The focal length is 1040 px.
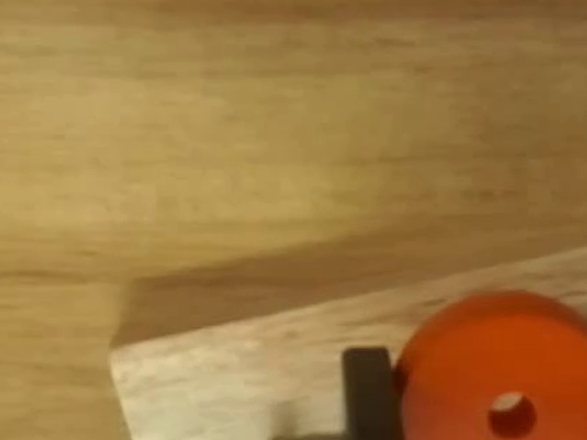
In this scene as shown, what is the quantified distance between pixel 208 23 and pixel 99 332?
62 millimetres

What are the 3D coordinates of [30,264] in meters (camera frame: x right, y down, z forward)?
(-0.050, 0.009, 0.196)

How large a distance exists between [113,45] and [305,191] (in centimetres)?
4.3

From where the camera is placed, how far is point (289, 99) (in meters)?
0.187

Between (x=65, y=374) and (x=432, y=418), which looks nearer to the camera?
(x=432, y=418)

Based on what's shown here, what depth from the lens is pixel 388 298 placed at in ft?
0.605

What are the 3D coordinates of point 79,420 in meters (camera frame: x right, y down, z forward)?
(-0.042, 0.040, 0.203)

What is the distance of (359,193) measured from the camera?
190mm

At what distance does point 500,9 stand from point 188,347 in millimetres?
81

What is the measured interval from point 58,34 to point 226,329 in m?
0.060

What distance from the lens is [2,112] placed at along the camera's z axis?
7.46 inches

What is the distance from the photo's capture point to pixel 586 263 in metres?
0.181

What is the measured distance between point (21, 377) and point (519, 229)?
3.93 inches

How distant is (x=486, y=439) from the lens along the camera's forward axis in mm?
156

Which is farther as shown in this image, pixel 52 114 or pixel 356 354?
pixel 52 114

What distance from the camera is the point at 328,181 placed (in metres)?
0.190

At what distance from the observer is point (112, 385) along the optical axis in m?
0.202

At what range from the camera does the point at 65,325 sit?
0.199m

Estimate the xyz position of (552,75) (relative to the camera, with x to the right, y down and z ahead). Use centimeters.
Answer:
(4.6, -2.5, 18.4)
